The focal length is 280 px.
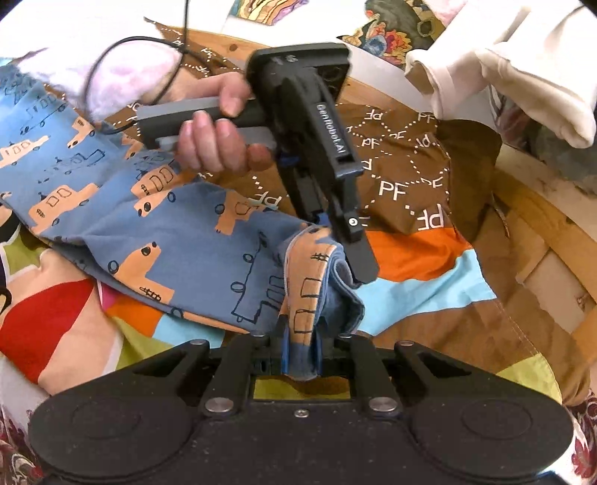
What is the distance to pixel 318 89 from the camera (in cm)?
15.5

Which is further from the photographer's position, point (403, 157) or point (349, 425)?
point (403, 157)

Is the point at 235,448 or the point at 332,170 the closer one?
the point at 235,448

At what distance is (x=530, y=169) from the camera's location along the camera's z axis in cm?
38.7

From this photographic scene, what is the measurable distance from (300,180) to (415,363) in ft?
0.616

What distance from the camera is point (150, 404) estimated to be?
0.049 m

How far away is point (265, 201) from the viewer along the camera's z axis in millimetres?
300

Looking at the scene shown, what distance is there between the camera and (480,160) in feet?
1.254

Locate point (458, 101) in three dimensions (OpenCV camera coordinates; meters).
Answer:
(0.229, -0.229, 0.316)

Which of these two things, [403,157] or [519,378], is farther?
[403,157]

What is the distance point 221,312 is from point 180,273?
4.4 cm

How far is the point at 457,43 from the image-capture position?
25.5 centimetres

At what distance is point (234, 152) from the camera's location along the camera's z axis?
0.196 metres

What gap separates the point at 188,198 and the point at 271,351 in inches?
7.57

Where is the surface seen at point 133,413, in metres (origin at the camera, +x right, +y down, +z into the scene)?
(-0.036, 0.033, 0.044)

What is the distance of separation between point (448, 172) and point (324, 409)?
0.358 meters

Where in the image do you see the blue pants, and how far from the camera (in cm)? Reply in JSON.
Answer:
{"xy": [194, 242], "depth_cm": 20.7}

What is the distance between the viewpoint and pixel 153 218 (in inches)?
8.14
